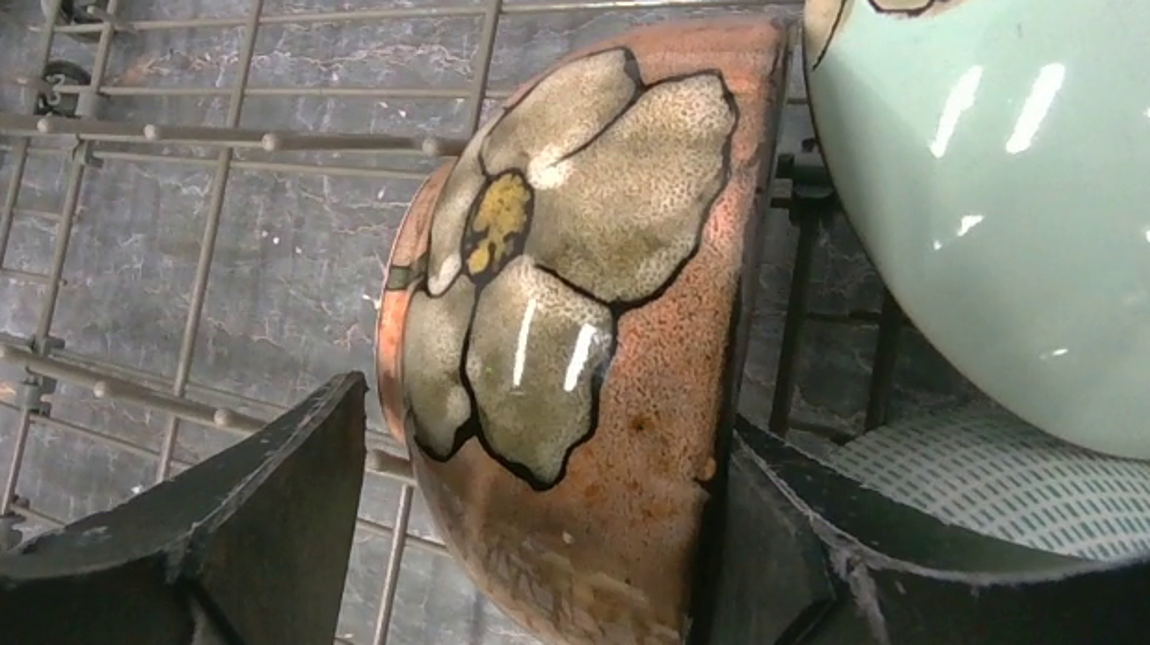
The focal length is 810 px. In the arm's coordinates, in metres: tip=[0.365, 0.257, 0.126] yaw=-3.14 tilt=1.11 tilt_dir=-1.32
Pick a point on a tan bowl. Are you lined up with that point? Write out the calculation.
Tan bowl: at (561, 315)
Spot straight below the gripper: (512, 388)
Offset right in the picture ~ 0.025 m
Offset up in the picture ~ 0.008 m
Picture right, in the arm's axes = (cos(yaw), sin(yaw)) = (cos(-3.14), sin(-3.14)) = (-1.000, -0.002)
Picture up, in the arm's axes = (-sin(yaw), cos(yaw)) = (0.002, -1.000)
Move = offset right * picture right + offset up * picture up = 0.025 * (-1.000, -0.002) + 0.008 * (0.002, -1.000) = (-0.025, -0.008) m
Goal = tip + move = (0.365, 0.257) + (-0.025, -0.008) = (0.340, 0.249) m
Length of the move = sqrt((-0.025)**2 + (-0.008)**2) = 0.026 m
Lined up (within 0.02 m)? 0.026 >= 0.02, so no
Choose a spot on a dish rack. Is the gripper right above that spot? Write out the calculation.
Dish rack: at (378, 123)
Spot straight below the gripper: (512, 388)
Offset right in the picture ~ -0.117 m
Offset up in the picture ~ 0.113 m
Picture right, in the arm's axes = (cos(yaw), sin(yaw)) = (cos(-3.14), sin(-3.14)) = (-1.000, -0.002)
Picture up, in the arm's axes = (-sin(yaw), cos(yaw)) = (0.002, -1.000)
Move = offset right * picture right + offset up * picture up = -0.117 * (-1.000, -0.002) + 0.113 * (0.002, -1.000) = (0.117, -0.113) m
Goal = tip + move = (0.365, 0.257) + (0.117, -0.113) = (0.482, 0.144) m
Length of the move = sqrt(0.117**2 + (-0.113)**2) = 0.163 m
Lined up (within 0.02 m)? 0.163 >= 0.02, so no
